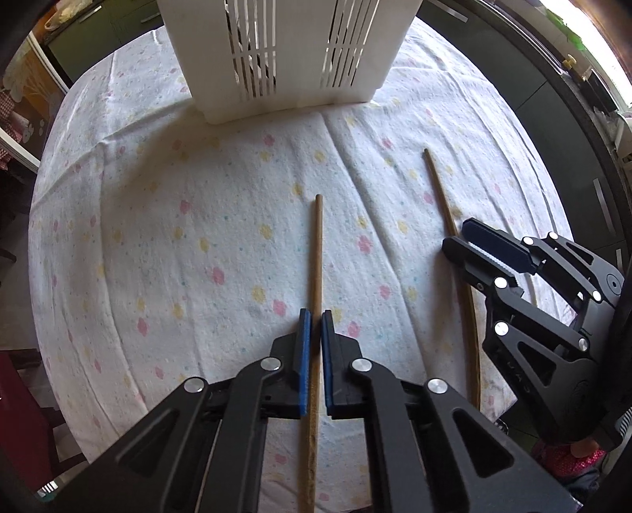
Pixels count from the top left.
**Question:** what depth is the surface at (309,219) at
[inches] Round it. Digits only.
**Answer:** 6

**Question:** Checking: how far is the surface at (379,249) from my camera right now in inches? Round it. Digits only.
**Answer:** 6

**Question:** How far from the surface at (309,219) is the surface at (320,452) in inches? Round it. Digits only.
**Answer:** 6

